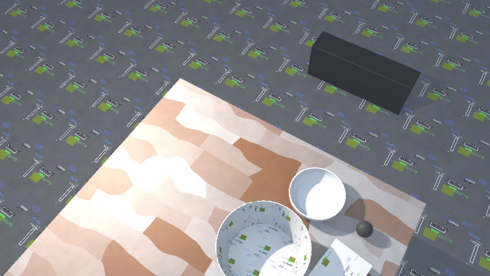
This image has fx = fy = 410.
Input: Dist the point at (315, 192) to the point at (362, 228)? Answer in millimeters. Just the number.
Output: 147
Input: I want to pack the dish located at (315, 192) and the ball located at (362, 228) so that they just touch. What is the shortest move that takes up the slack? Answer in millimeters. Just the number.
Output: 49
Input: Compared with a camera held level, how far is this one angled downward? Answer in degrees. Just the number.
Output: 59
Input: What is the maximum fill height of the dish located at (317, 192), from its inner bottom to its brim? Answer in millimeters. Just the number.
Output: 36
